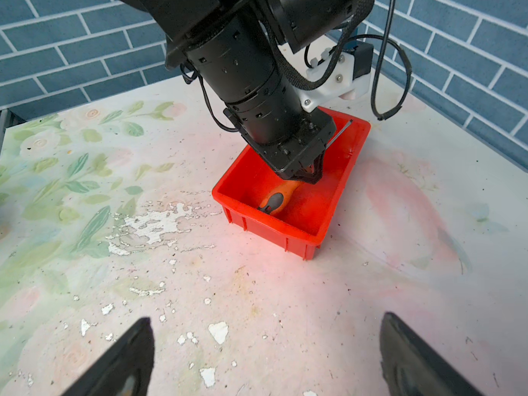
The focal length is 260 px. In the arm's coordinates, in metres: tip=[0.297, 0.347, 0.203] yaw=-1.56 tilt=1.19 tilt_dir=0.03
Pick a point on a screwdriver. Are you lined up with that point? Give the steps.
Screwdriver: at (280, 197)
Going straight down, the gripper lands at: (265, 382)
Offset right in the picture ≈ 0.023 m
Offset up in the picture ≈ 0.181 m
Picture right, in the arm's axes = (cos(yaw), sin(yaw)) = (cos(-1.56), sin(-1.56)) = (0.011, -1.000)
Picture up, in the arm's axes = (-sin(yaw), cos(yaw)) = (1.000, 0.011)
Move = offset right × picture right + offset up × picture up = 0.023 × (0.011, -1.000) + 0.181 × (1.000, 0.011) = (0.181, -0.021) m
Target = tip + move = (0.297, 0.347) + (0.181, -0.021) = (0.478, 0.326) m
Length of the move = √(0.181² + (-0.021)²) = 0.182 m
Lined up (within 0.02 m)? 0.182 ≥ 0.02, so no
